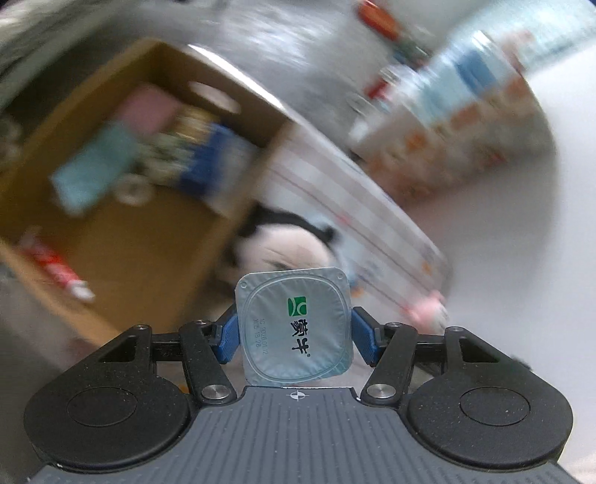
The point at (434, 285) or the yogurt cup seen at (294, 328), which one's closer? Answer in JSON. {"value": "yogurt cup seen at (294, 328)"}
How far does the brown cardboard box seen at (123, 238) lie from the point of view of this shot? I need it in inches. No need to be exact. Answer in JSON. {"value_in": 13}
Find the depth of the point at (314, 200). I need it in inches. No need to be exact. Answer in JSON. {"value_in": 19}
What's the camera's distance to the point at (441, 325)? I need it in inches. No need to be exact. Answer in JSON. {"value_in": 19}
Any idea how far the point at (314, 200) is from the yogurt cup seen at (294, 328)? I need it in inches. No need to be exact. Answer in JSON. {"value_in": 15}
